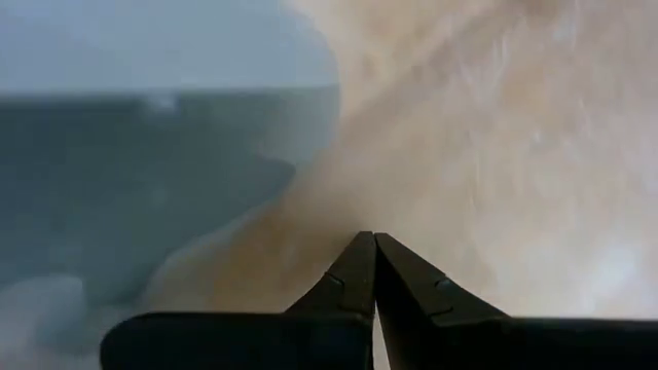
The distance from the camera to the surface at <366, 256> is 0.084 meters.
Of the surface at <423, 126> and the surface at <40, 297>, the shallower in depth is the surface at <40, 297>.
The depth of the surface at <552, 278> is 0.129 meters.
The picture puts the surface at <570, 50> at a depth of 0.135 meters.
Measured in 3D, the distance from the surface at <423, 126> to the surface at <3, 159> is 0.123 meters.
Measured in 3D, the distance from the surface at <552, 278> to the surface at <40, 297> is 0.169 meters.
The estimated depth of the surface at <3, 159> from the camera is 0.088 meters.
